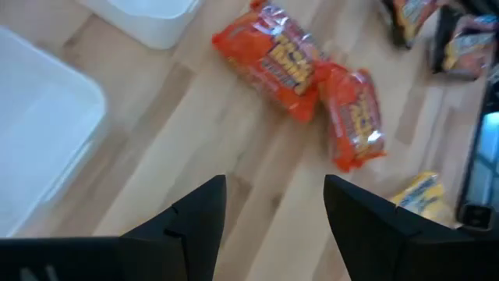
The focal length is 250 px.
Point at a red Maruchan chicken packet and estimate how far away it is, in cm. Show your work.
Pixel: (263, 43)
Edges: (238, 19), (318, 96)
Apparent size = √((318 − 238)² + (96 − 19)²) = 111 px
Real size ≈ 13.8 cm
Distance from the camera = focal length × real size / apparent size = 250 × 13.8 / 111 = 31.1 cm
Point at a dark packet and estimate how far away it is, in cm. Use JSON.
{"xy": [463, 42], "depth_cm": 45.2}
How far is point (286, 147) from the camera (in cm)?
34.7
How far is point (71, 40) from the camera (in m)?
0.27
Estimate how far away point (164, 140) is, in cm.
29.1
